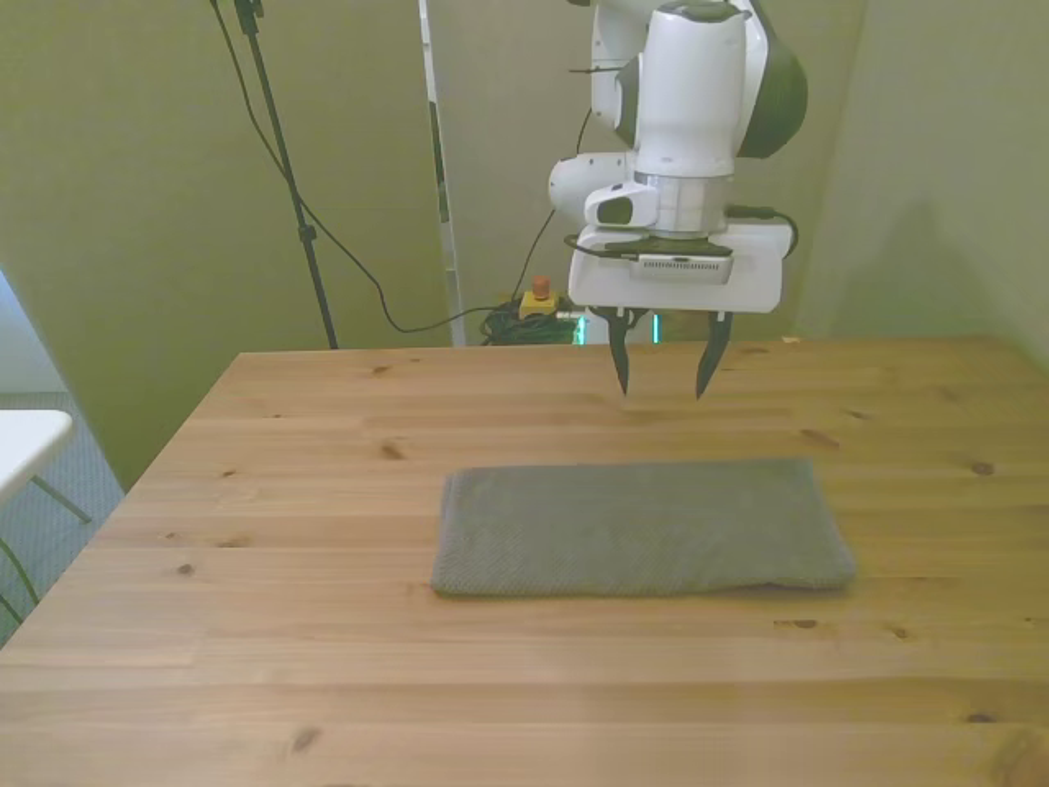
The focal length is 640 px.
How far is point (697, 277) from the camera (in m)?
0.599
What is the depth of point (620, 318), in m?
0.634
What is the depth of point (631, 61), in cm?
59.7
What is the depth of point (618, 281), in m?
0.611
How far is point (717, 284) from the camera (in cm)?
59.9
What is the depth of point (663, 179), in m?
0.545
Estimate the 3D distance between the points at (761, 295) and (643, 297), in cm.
10.8
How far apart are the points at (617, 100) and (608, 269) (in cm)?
15.5
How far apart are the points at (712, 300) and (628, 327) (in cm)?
8.3
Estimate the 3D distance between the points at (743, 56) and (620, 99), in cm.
11.4
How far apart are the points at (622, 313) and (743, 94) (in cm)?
21.4
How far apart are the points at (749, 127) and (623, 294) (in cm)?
19.2
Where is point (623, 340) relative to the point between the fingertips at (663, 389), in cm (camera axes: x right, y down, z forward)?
-4.6, -4.9, -3.0
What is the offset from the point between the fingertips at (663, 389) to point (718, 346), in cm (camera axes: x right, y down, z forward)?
4.6, -4.2, -4.0
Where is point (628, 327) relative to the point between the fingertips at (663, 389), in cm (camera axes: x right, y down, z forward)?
-4.2, -6.1, -3.6
